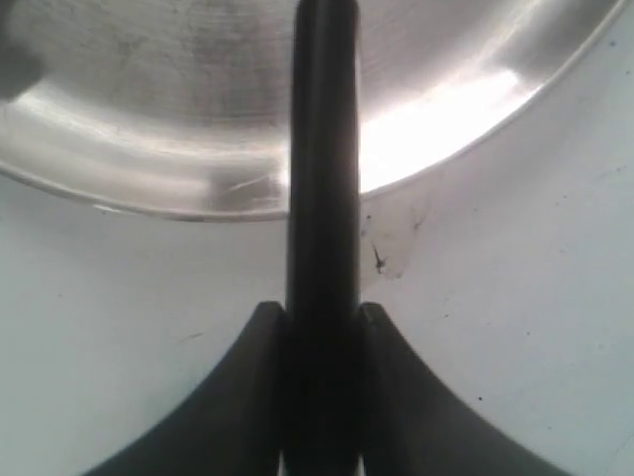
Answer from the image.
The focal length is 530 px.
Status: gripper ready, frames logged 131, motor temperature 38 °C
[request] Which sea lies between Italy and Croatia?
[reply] The Adriatic Sea
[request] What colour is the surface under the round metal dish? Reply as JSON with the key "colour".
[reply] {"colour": "white"}
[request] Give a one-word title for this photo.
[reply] Closeup
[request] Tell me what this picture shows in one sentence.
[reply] A long black rod-like object stretches down the middle of the view, in front of a shiny round metal dish on a pale surface with a few dark marks.
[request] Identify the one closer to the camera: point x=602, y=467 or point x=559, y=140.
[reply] Point x=559, y=140.
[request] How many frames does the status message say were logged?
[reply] The status message says 131 frames were logged.
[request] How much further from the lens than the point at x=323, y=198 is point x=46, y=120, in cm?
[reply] Approx. 3.8 cm.
